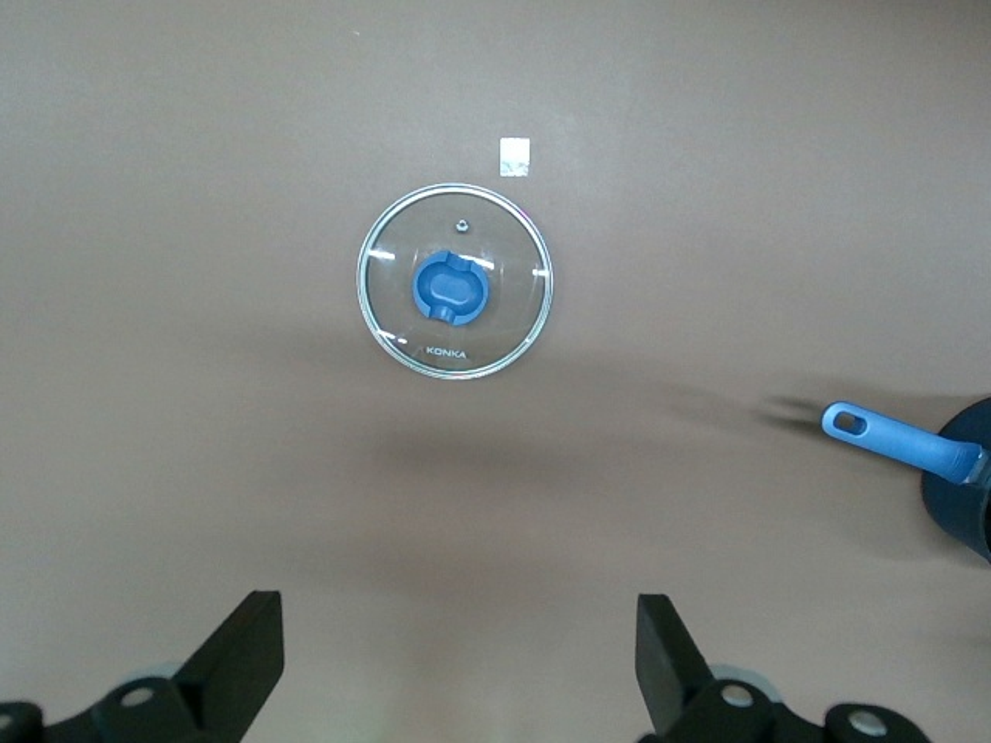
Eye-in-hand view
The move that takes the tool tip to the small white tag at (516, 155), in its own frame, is 2.3 centimetres right, 21.9 centimetres up and 36.0 centimetres forward.
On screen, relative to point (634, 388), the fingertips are lower.
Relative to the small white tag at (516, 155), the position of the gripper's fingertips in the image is lower.
